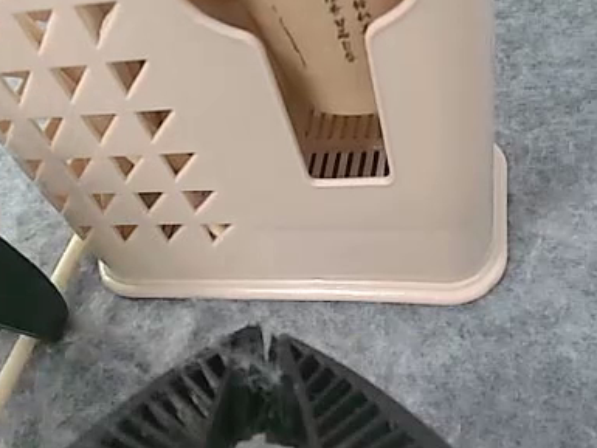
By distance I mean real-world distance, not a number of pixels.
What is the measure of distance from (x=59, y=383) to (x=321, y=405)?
0.164 m

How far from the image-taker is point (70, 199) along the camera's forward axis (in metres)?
0.224

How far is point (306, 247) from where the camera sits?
0.225 m

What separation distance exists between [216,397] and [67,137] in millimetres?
114

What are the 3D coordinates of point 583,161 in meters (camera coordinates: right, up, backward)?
(0.095, 0.021, -0.235)

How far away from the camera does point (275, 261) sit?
0.235 metres

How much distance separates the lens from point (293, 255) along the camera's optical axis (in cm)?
23.0

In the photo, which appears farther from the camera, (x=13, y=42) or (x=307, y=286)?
(x=307, y=286)

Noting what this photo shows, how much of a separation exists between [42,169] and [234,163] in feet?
0.204

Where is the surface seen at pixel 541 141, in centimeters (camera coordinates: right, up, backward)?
(8.2, 2.8, -23.9)

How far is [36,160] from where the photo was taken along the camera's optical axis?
0.210 m

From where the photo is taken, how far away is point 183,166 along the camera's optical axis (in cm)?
20.2

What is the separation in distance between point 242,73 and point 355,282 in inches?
3.65

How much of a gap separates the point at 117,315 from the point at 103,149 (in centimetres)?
7.9

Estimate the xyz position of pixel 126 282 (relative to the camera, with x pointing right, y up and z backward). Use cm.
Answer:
(-6.4, -2.2, -26.2)

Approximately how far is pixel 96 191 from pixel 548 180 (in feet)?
0.480

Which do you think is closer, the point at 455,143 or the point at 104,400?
the point at 455,143

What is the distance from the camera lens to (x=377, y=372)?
0.700 ft

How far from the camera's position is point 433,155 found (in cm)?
17.7

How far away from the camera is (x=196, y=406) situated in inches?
4.30
